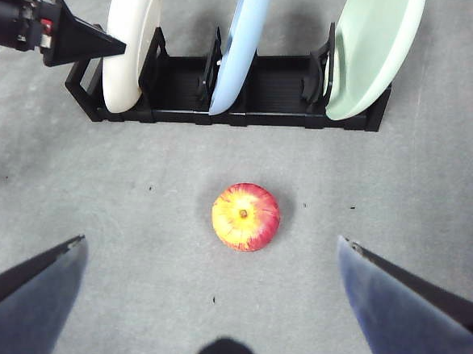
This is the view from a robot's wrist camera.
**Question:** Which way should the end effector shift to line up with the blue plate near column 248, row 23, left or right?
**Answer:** right

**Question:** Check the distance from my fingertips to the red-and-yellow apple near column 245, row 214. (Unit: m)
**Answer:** ~0.24m

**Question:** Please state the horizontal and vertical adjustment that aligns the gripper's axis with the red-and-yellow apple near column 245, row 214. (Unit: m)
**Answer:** right 0.03m / down 0.10m

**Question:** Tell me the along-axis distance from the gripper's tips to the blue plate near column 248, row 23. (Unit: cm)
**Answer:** ~26cm

